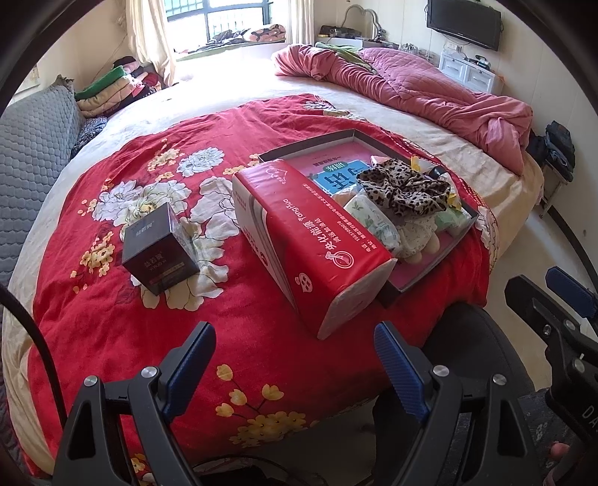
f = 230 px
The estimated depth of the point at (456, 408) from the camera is 5 cm.
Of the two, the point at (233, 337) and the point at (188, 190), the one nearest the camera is the point at (233, 337).
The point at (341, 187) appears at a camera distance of 34 cm.
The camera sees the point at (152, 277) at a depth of 24 cm.
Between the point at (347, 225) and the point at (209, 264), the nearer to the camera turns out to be the point at (347, 225).
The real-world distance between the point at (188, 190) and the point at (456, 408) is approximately 42 cm.
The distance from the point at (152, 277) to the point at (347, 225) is 23 cm.
